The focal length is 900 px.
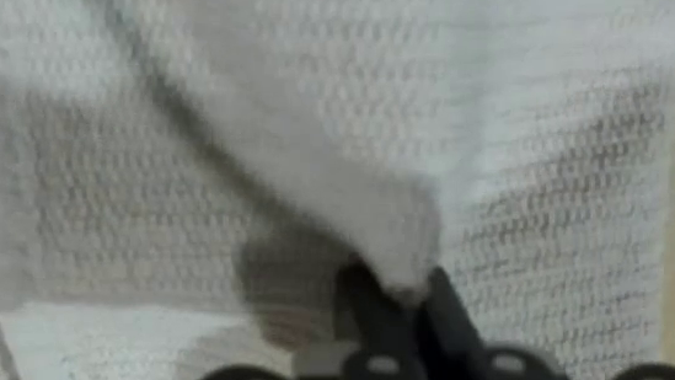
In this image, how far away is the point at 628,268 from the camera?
0.648 ft

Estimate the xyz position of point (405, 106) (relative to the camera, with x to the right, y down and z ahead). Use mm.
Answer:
(11, -14, 156)

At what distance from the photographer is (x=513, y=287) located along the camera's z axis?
18.8 cm

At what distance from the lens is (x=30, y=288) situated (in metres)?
0.176

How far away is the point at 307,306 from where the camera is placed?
0.583 feet

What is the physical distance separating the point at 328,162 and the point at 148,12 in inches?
1.60

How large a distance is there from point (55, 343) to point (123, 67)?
0.206 feet

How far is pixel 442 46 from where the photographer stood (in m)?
0.155

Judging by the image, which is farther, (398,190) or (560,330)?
(560,330)

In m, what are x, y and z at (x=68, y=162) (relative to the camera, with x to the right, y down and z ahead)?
(-0.050, -0.005, 0.165)

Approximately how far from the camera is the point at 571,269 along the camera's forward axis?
19.2cm

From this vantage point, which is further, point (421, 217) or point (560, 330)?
point (560, 330)

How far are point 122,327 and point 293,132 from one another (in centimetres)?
5.9

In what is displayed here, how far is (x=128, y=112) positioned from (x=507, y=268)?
8.2 cm

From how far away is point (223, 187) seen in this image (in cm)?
16.8

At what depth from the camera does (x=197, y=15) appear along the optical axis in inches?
6.04

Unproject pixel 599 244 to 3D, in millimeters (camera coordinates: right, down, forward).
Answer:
(53, 11, 192)

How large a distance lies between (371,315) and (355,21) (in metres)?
0.048

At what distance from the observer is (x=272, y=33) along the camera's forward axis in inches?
5.94

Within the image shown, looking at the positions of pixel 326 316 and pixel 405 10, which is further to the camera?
pixel 326 316
